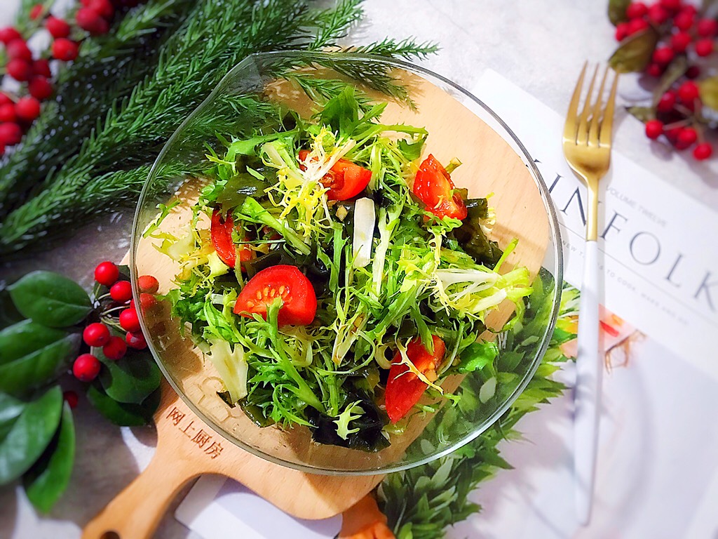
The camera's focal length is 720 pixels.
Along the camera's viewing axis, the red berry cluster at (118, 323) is 32 cm out.
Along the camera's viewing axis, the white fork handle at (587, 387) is 35 cm out.
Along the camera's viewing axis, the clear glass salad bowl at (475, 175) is 34 cm out.
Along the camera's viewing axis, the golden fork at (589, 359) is 35 cm out.
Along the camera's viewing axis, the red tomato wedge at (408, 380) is 29 cm out.
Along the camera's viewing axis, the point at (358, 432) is 29 cm out.
